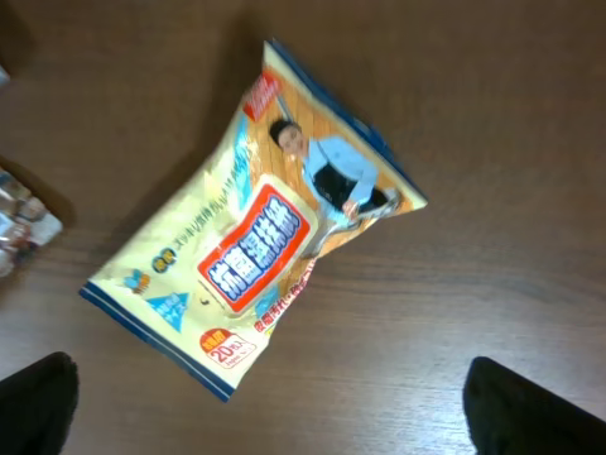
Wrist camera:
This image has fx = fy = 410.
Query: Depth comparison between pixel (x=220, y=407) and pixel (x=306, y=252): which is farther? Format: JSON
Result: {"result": "pixel (x=220, y=407)"}
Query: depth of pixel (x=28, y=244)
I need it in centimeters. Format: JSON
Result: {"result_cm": 29}
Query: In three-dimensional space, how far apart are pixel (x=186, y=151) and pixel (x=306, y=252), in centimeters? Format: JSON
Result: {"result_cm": 12}
